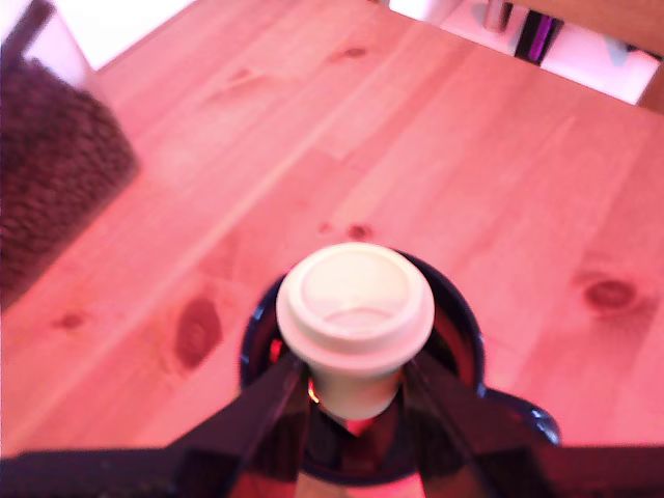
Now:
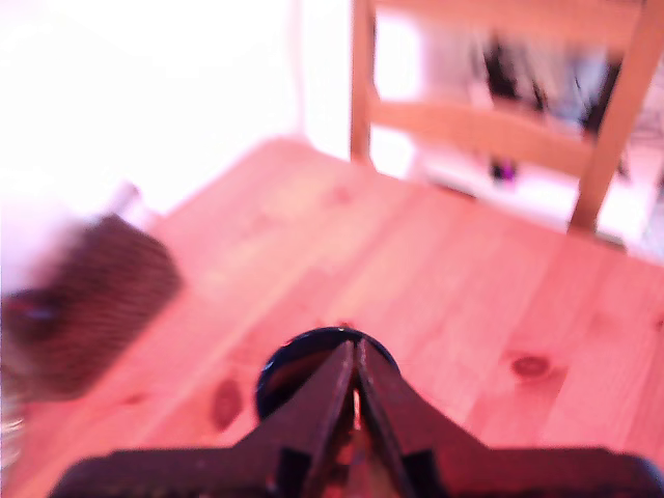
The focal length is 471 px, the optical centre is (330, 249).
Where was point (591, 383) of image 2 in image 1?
out of view
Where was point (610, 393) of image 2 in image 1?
out of view
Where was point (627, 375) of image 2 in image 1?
out of view
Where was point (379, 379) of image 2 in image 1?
on the gripper
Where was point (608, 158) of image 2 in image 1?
out of view
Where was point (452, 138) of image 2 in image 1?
out of view
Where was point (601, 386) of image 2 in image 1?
out of view
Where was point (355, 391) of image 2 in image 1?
on the gripper
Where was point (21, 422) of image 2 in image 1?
out of view
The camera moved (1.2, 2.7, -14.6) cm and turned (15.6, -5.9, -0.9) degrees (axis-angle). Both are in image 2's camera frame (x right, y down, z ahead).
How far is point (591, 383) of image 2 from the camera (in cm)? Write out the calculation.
Match in image 1: out of view, so can't triangulate
Estimated depth ≈ 34.1 cm
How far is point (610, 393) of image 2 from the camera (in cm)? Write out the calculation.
Match in image 1: out of view, so can't triangulate
Estimated depth ≈ 33.5 cm
